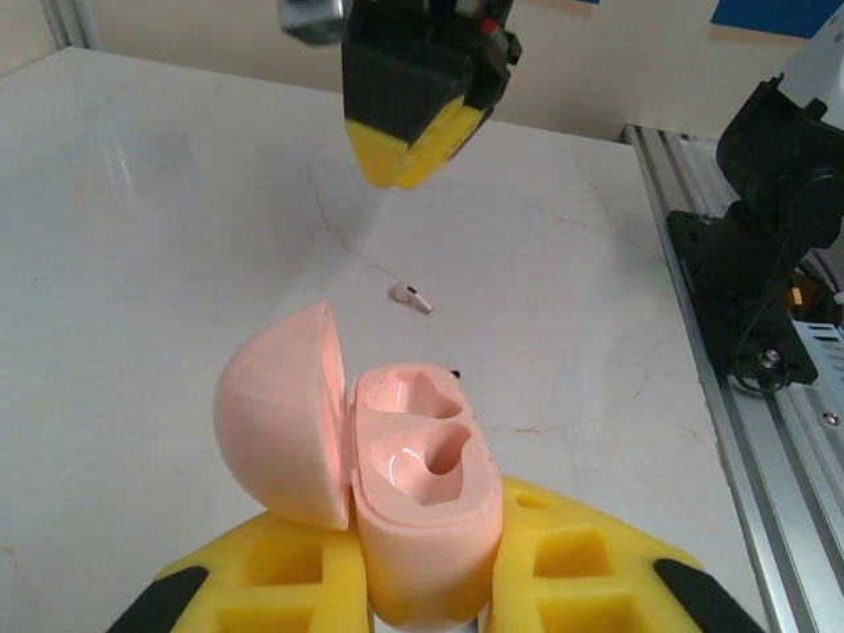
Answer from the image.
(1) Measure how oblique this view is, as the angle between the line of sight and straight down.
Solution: approx. 46 deg
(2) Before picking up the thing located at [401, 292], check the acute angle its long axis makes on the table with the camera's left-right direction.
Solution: approx. 38 deg
